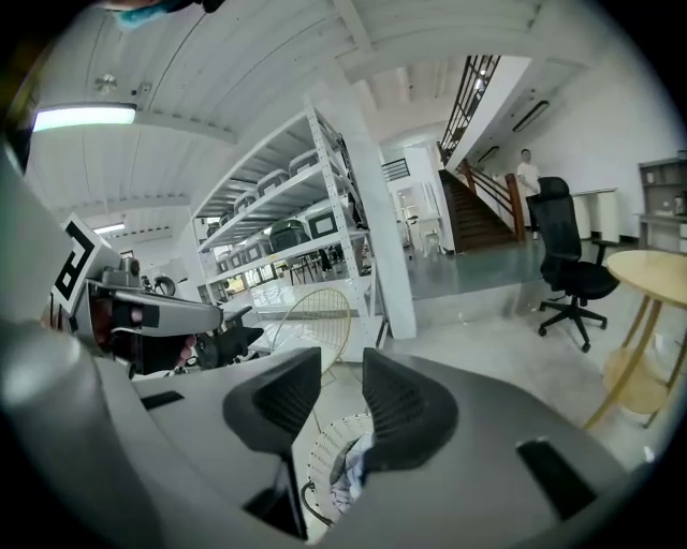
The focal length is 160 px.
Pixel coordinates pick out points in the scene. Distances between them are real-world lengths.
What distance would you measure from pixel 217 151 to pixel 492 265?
400.1cm

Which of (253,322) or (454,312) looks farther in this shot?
(253,322)

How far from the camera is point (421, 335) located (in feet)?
4.39

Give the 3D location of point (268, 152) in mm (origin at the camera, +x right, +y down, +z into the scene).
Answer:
(-612, -962, 1072)

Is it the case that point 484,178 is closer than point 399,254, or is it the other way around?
point 399,254

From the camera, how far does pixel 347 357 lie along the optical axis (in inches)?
43.66

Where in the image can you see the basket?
[319, 449]

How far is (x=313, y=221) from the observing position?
1080 mm

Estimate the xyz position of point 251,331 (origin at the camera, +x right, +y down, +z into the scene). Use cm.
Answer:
(-82.2, 53.9, 127.4)

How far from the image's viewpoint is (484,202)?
10.535ft

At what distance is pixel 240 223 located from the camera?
1.35 m

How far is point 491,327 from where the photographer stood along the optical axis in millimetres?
1067

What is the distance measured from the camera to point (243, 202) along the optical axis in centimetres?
128.8

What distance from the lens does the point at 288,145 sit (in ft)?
3.50

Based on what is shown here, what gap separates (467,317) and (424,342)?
497 millimetres

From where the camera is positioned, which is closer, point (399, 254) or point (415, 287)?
point (399, 254)

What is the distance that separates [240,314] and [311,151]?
1.31 metres

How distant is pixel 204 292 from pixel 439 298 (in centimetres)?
544.1
